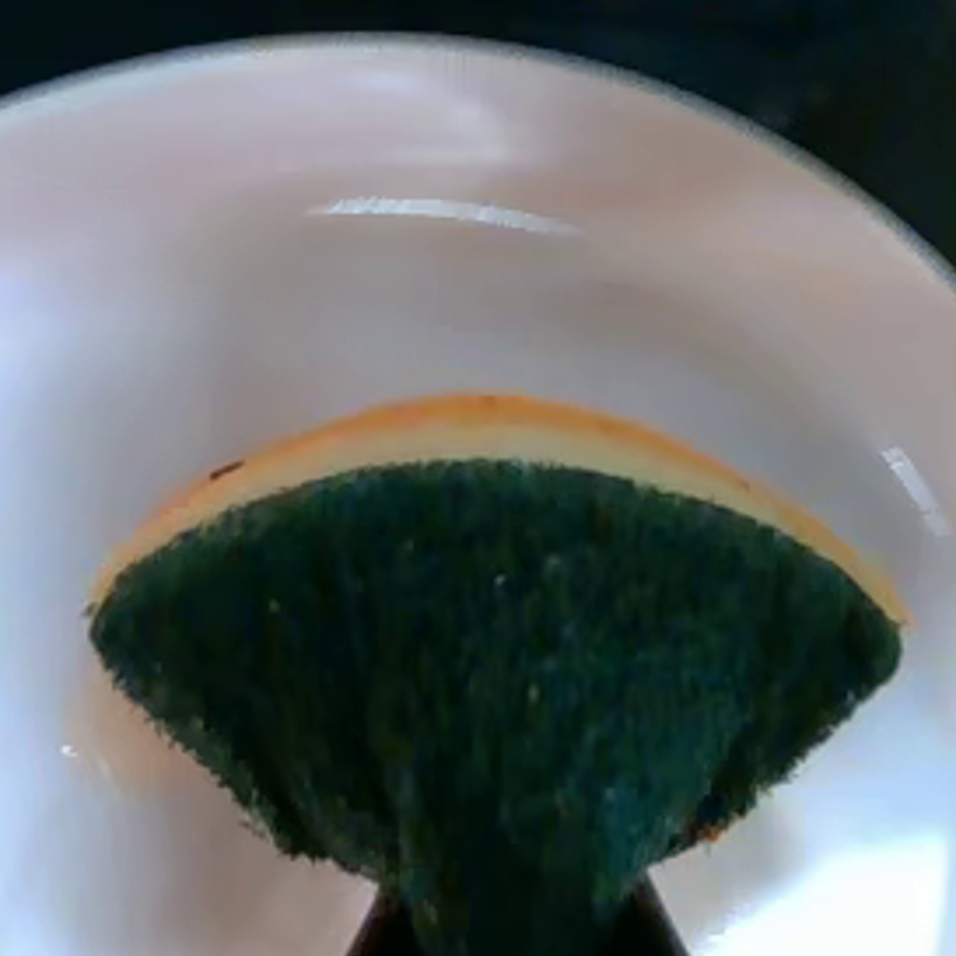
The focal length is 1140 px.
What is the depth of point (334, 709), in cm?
7.9
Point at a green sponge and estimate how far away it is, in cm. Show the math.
Position in the image: (499, 663)
Edges: (313, 477), (694, 838)
Size in the image = √((694 - 313)² + (838 - 477)²) = 525 px
Physical size ≈ 3.7 cm
Distance = focal length · physical size / size in the image = 1140 · 3.7 / 525 = 8.0 cm
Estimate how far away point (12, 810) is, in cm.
11.1
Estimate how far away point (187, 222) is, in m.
0.113
